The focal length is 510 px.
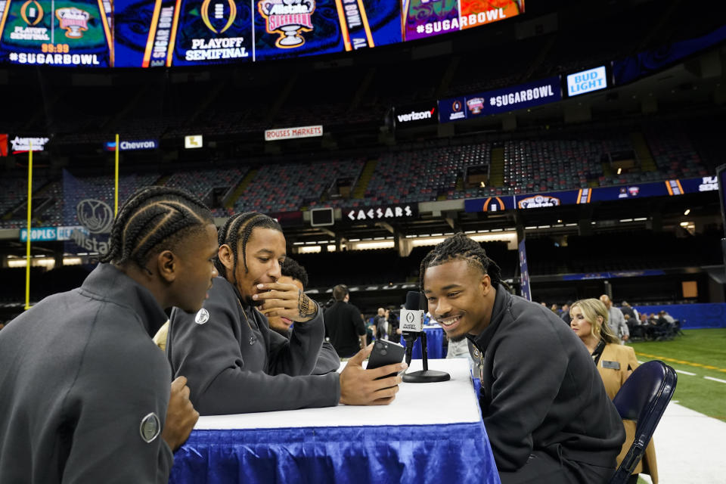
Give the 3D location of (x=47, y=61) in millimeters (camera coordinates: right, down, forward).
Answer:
(-16053, -9170, 25734)

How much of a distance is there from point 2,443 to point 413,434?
822mm

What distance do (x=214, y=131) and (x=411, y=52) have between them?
1189 centimetres

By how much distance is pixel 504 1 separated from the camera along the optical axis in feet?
76.4

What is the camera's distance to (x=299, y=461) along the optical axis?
125cm

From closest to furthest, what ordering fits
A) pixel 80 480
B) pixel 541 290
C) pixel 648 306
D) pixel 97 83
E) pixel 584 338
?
pixel 80 480 < pixel 584 338 < pixel 648 306 < pixel 541 290 < pixel 97 83

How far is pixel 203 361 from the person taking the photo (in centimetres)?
141

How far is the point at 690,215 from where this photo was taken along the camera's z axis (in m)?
25.6

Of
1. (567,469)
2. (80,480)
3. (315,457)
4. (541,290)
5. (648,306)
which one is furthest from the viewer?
(541,290)

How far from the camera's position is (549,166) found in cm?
2369

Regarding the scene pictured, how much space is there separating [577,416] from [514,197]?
62.5 ft

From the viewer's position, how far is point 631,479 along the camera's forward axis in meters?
2.02

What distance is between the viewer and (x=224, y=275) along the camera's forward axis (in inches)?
75.2

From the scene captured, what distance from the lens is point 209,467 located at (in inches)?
50.5

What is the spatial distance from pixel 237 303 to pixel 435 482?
863 mm

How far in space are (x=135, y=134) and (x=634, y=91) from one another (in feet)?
86.6

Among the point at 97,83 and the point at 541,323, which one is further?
the point at 97,83

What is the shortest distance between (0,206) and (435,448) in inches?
1231

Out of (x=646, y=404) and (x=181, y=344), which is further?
(x=646, y=404)

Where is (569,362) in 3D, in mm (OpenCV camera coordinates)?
(726, 423, 1776)

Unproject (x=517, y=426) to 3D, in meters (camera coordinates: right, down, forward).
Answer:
(0.49, 0.58, 1.60)

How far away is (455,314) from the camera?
1.93 metres

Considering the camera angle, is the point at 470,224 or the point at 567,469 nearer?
the point at 567,469
